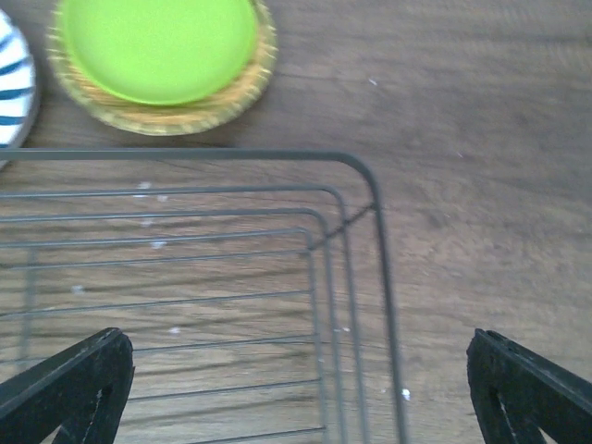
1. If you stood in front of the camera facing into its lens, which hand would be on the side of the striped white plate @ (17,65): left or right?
Right
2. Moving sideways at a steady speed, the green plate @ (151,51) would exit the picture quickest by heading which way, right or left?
Left
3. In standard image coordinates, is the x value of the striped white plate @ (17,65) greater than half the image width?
No
